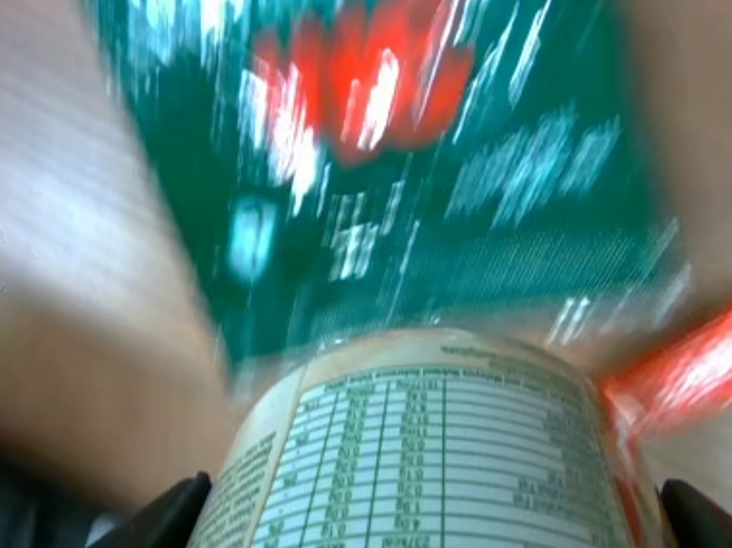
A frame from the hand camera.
Input: depth of the spot at (350, 10)
Round it. Say it as you would aloud.
Output: sixteen centimetres
Input: depth of the spot at (692, 43)
Round it. Say it as you would aloud.
Output: seventeen centimetres
Input: depth of the spot at (132, 251)
Round it. Say it as you would aloud.
Output: twenty-six centimetres
